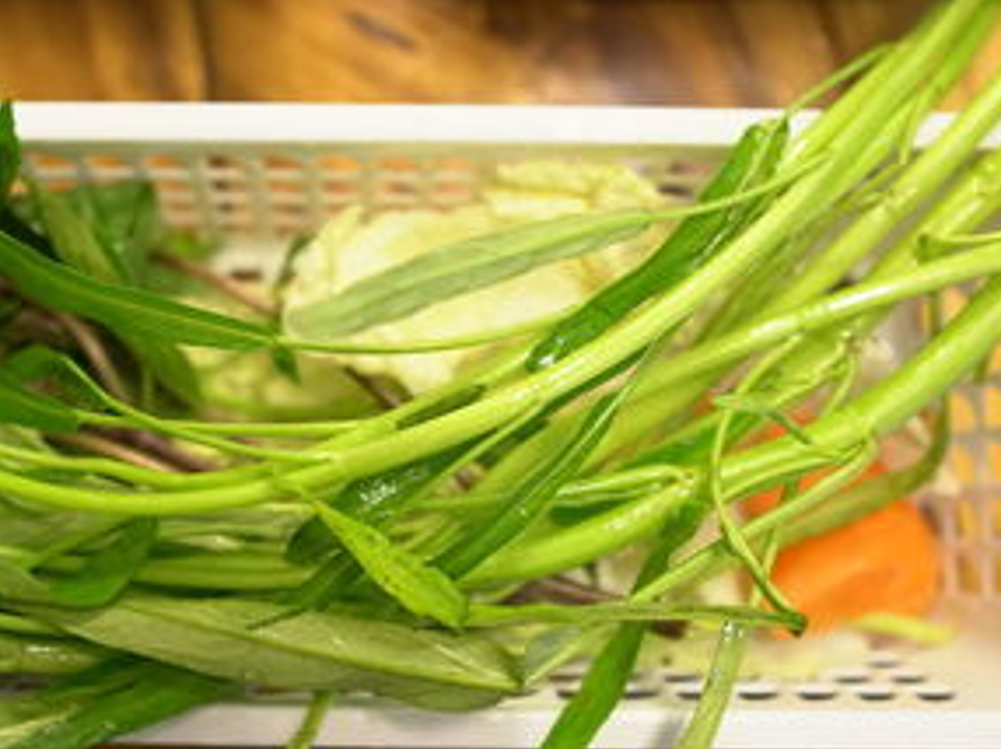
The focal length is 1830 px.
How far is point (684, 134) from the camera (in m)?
0.36
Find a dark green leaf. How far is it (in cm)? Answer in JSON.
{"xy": [302, 649], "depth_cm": 31.9}
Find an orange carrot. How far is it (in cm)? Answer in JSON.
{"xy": [862, 568], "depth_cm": 40.1}
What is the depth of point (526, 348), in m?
0.33
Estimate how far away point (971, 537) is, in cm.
41.9
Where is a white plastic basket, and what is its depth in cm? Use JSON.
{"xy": [838, 705], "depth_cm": 36.2}
